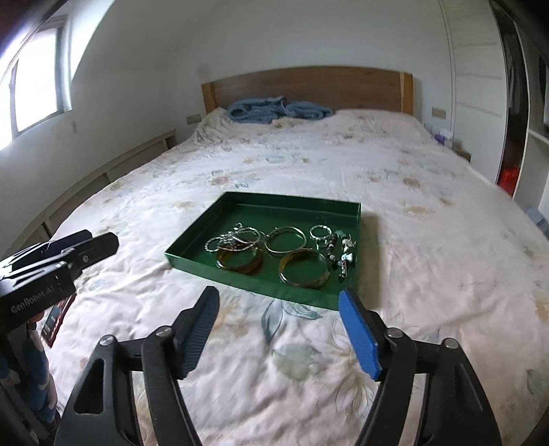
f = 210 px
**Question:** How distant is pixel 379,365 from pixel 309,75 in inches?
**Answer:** 73.5 inches

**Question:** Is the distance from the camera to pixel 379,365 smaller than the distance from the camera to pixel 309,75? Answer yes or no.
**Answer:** yes

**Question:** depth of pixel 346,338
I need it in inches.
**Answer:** 8.4 inches

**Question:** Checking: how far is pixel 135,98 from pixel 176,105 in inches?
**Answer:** 20.4 inches

